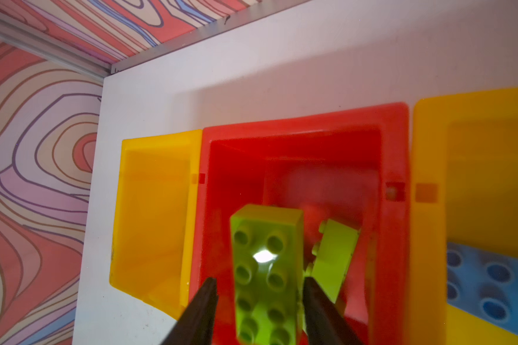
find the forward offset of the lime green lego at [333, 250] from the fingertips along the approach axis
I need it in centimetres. 3.5 cm
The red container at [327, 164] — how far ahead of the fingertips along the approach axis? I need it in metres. 0.090 m
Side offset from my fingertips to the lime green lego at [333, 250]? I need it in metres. 0.053 m right
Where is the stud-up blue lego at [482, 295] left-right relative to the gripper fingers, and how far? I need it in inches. 4.4 in right
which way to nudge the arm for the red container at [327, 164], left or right right
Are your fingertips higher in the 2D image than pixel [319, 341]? yes
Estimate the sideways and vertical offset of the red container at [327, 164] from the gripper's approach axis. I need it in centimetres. 6.2 cm right / 2.0 cm up
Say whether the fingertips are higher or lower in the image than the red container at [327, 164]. lower
